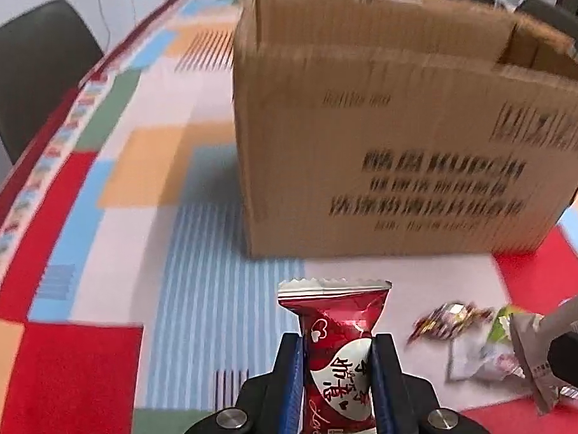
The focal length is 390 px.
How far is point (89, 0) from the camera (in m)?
1.059
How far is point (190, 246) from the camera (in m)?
0.267
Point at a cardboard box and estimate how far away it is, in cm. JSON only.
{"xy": [402, 122], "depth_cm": 18.7}
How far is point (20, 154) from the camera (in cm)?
53.5
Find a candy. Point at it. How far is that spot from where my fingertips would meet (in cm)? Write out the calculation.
Where the fingertips would meet: at (335, 349), depth ~ 13.1 cm
Candy: at (338, 312), depth ~ 11.6 cm
Forward = object depth - fingertip depth = 11.6 - 13.1 = -1.5 cm
Right of the fingertips ~ 0.1 cm
Down from the fingertips ~ -1.5 cm
Distance = sqrt(forward**2 + right**2 + down**2) = sqrt((-1.5)**2 + 0.1**2 + (-1.5)**2) = 2.1 cm
